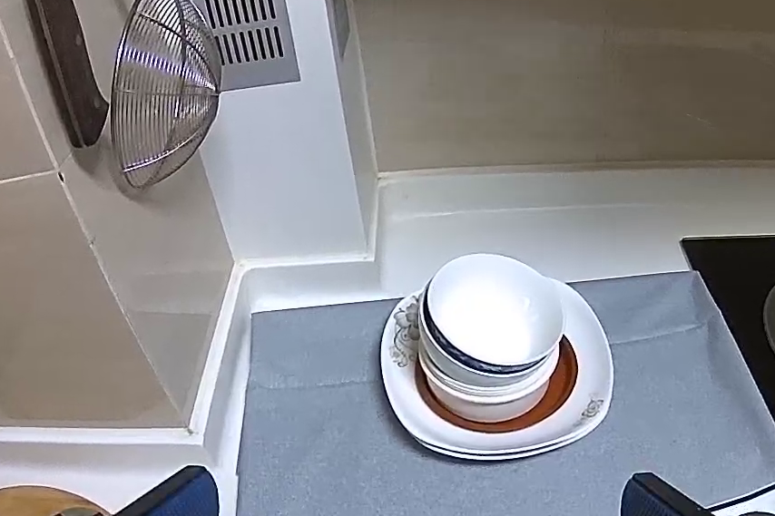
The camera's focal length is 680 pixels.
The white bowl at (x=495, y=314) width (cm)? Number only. 12.3
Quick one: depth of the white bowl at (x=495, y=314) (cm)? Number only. 57.3
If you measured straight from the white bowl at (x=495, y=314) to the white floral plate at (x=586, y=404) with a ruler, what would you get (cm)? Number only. 12.1
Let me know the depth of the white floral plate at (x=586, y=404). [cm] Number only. 59.8
